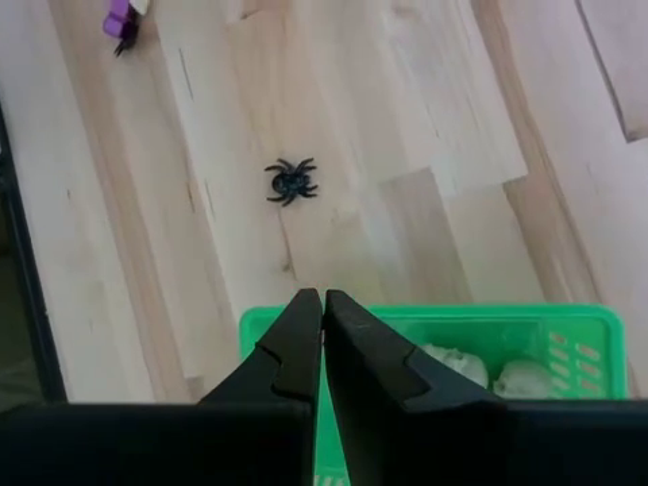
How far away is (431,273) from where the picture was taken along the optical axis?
238 mm

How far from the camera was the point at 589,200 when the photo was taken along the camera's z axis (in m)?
0.222

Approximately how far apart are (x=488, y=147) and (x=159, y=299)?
0.211 metres

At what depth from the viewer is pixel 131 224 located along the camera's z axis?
0.919 ft

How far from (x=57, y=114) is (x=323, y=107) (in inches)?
7.61

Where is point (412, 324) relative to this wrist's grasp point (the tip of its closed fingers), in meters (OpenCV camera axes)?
(0.044, 0.024, 0.122)

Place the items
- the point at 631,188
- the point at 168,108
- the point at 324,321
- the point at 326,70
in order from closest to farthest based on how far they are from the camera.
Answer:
the point at 324,321
the point at 631,188
the point at 326,70
the point at 168,108

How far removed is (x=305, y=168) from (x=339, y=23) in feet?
0.274

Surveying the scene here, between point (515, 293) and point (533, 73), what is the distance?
0.361 feet

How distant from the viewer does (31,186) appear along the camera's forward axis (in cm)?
29.9

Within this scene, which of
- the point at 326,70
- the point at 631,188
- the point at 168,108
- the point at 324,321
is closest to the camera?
the point at 324,321

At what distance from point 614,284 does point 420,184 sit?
0.102 metres

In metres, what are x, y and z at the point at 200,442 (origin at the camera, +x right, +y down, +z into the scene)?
(-0.010, 0.016, 0.034)

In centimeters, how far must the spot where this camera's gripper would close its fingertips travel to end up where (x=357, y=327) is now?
2.6

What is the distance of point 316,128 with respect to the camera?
9.92 inches

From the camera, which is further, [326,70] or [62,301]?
[62,301]

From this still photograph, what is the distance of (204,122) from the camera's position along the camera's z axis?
0.268 m

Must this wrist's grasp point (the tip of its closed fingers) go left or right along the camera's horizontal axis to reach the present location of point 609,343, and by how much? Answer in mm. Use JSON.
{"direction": "right", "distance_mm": 103}

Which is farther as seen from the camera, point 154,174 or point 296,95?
point 154,174

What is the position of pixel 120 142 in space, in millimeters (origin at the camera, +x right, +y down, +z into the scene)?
(-136, -67, 282)

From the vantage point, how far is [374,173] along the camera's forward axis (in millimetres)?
245

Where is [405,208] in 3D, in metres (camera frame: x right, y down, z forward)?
(0.043, -0.019, 0.241)

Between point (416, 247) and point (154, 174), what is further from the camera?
point (154, 174)

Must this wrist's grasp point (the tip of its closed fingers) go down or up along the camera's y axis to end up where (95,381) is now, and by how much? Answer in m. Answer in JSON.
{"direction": "down", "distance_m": 0.077}

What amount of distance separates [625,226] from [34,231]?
1.178ft

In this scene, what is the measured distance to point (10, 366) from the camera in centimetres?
45.0

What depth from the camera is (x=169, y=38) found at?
27.3cm
